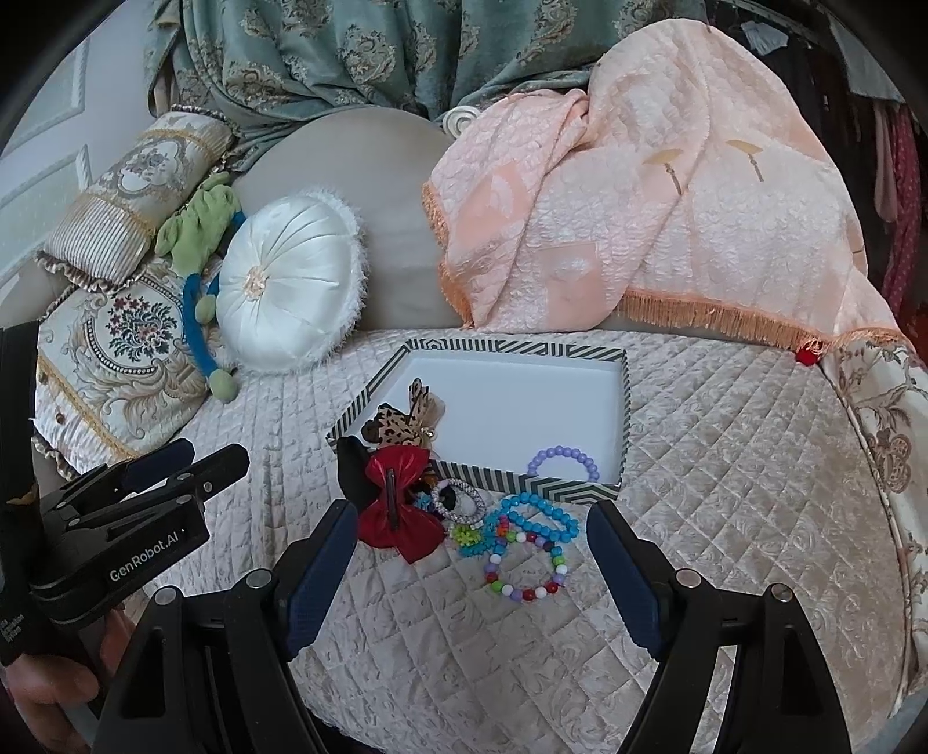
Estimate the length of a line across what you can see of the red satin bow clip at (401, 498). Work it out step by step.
Physical size ≈ 10.1 cm
Edges: (401, 445), (401, 554)
Size in pixels = 554 − 445 = 109 px
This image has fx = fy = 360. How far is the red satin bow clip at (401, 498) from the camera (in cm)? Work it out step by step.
Depth = focal length × physical size / size in pixels = 360 × 10.1 / 109 = 33.4 cm
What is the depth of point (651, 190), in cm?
40.4
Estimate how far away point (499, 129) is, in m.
0.472
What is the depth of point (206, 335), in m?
0.638
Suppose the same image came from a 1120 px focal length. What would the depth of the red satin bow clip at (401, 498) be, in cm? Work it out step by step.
Depth = focal length × physical size / size in pixels = 1120 × 10.1 / 109 = 103.8 cm
